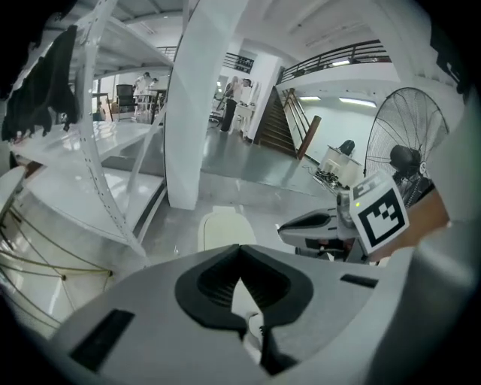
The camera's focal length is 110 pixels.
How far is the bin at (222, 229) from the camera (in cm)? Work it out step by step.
Real span ≈ 20.6 cm
Edge pixels: (198, 230), (248, 222)
Span in the image = √((248 − 198)² + (230 − 222)²) = 51 px
Distance = focal length × real span / span in the image = 110 × 20.6 / 51 = 44.4 cm
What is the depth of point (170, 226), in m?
0.76
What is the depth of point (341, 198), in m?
0.14
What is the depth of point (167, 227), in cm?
74.6
